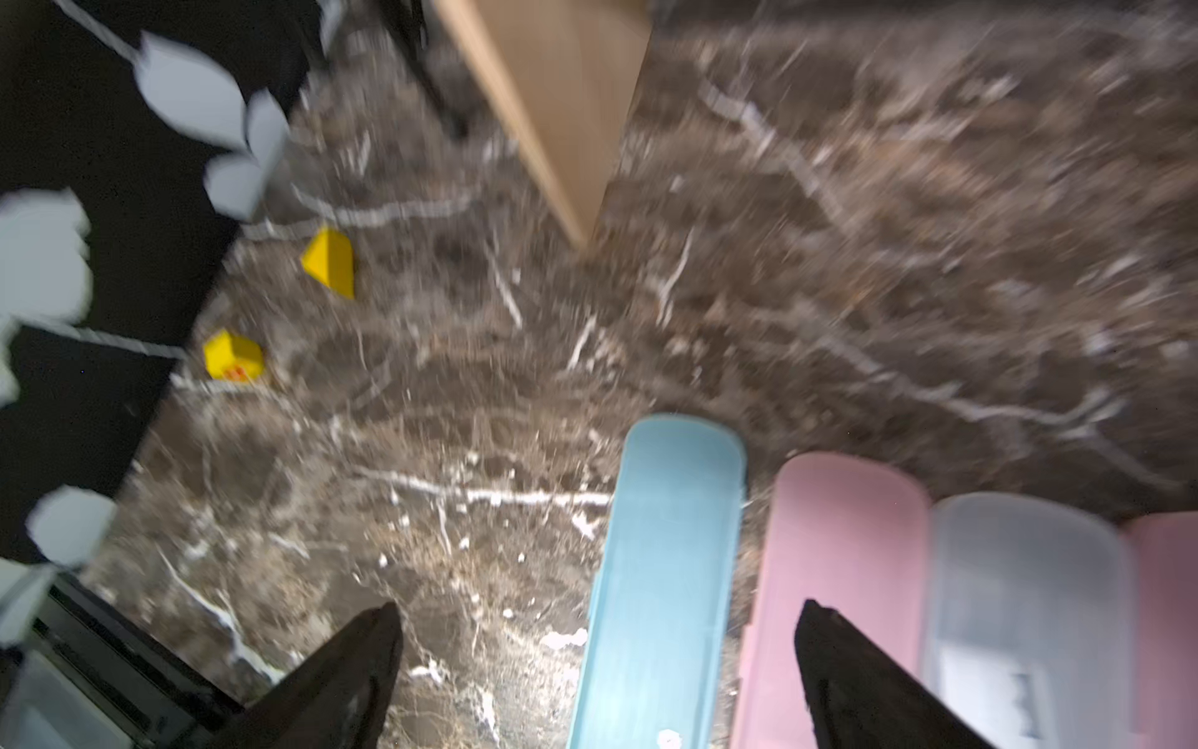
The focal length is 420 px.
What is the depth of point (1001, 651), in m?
0.20
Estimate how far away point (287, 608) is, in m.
0.33
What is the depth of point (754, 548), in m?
0.26
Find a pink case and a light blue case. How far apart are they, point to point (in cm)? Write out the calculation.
Pink case: pixel (846, 537), depth ≈ 23.3 cm
Light blue case: pixel (663, 583), depth ≈ 25.5 cm
Difference in the image plane ≈ 10.3 cm
Depth difference = 25.5 - 23.3 = 2.2 cm
Straight-line distance = √(difference in the image plane² + depth difference²) = √(10.3² + 2.2²) = 10.5 cm
